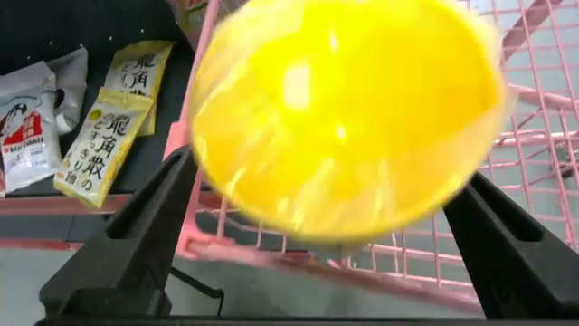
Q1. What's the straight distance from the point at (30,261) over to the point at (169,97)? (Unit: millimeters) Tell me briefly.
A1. They're about 1166 millimetres apart.

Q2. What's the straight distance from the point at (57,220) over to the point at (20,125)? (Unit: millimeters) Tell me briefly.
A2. They're about 672 millimetres apart.

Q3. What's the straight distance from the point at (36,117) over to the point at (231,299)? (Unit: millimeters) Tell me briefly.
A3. They're about 671 millimetres apart.

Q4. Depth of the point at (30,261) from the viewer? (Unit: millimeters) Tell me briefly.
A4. Around 1181 millimetres.

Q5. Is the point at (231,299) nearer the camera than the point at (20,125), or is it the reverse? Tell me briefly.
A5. It's the point at (20,125).

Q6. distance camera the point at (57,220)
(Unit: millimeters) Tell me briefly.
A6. Around 1056 millimetres.

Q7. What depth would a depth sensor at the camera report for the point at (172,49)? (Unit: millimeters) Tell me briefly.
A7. About 544 millimetres from the camera.

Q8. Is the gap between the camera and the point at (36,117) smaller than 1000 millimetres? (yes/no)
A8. yes

